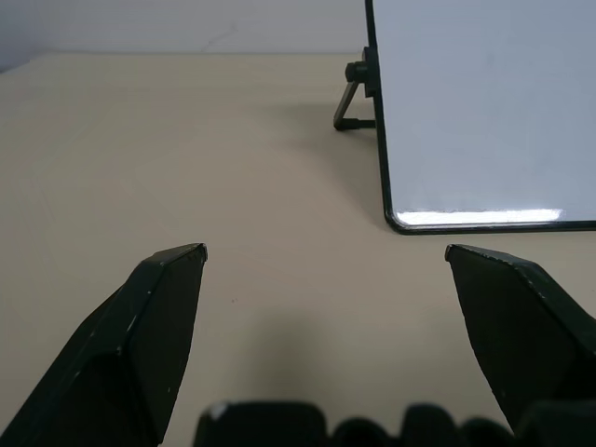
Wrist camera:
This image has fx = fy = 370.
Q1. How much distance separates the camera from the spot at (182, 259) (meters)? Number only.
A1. 0.083

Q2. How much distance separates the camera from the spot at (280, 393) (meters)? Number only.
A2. 0.141

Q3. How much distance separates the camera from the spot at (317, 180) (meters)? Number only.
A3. 0.288

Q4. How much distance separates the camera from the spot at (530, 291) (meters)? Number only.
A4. 0.070

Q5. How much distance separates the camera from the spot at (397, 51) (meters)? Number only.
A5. 0.251

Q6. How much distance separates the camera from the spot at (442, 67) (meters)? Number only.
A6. 0.250

